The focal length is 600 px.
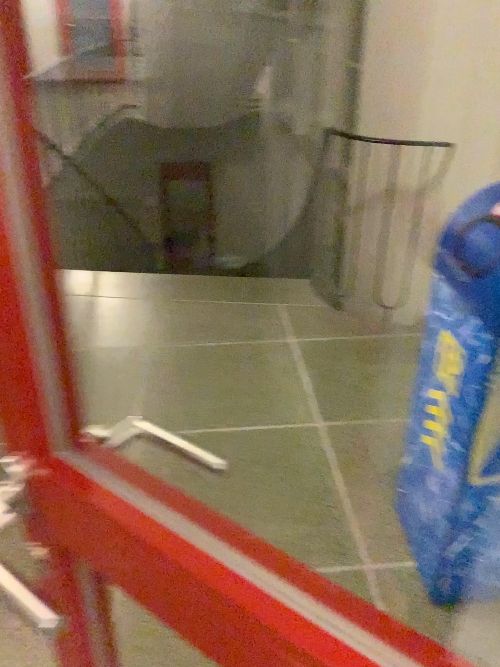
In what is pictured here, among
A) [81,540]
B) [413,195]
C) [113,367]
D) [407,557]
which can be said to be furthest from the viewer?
[413,195]

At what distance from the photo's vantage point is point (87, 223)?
4419 millimetres

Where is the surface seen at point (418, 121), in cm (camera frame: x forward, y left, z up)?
(326, -92, 115)

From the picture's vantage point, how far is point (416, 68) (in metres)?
3.28

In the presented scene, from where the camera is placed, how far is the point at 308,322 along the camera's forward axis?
10.3 ft

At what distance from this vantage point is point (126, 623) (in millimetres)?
1636

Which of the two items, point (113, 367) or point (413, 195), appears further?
point (413, 195)

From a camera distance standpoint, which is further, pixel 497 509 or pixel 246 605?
pixel 497 509

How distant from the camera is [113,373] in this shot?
269 centimetres

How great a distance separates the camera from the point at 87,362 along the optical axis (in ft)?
9.11

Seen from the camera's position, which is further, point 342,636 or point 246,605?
point 246,605

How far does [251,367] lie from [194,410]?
413 mm

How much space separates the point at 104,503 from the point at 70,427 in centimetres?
9

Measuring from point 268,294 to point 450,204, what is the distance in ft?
3.61

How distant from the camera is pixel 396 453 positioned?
7.30ft

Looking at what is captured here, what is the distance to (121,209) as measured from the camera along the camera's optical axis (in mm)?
4694

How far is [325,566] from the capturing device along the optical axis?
5.95ft

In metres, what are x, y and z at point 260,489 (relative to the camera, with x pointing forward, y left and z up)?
(2.07, -0.04, -0.54)

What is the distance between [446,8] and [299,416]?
6.73ft

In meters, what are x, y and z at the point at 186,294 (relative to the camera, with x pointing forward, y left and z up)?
(3.47, 0.36, 0.22)

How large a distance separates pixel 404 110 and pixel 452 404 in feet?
8.03

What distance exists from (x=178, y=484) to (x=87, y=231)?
2.77 meters

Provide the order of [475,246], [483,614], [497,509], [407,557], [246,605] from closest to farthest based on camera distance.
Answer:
[246,605] < [475,246] < [497,509] < [483,614] < [407,557]
